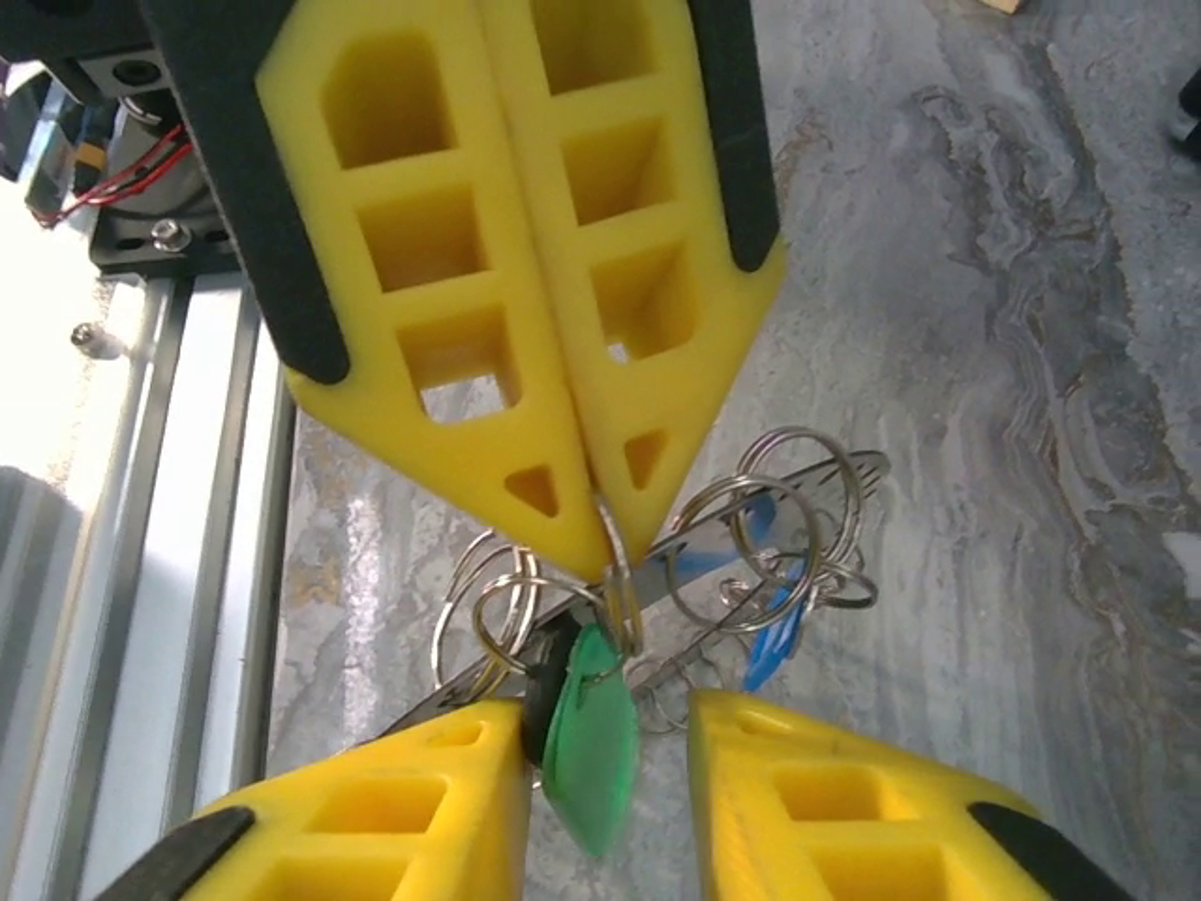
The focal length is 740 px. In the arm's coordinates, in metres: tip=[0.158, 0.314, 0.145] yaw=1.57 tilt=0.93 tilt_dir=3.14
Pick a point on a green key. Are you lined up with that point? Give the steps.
Green key: pixel (597, 753)
Spot straight below the gripper: (611, 729)
Offset right in the picture ≈ -0.002 m
Offset up in the picture ≈ -0.002 m
Picture right, in the arm's axes = (cos(yaw), sin(yaw)) = (cos(1.57), sin(1.57)) = (0.001, 1.000)
Picture up, in the arm's axes = (-sin(yaw), cos(yaw)) = (-1.000, 0.001)
Move = offset right × picture right + offset up × picture up = -0.002 × (0.001, 1.000) + (-0.002) × (-1.000, 0.001) = (0.002, -0.002) m
Goal = tip + move = (0.158, 0.314) + (0.002, -0.002) = (0.160, 0.312) m
Length of the move = √(0.002² + (-0.002)²) = 0.003 m
Lined up (within 0.02 m)? 0.003 < 0.02, so yes
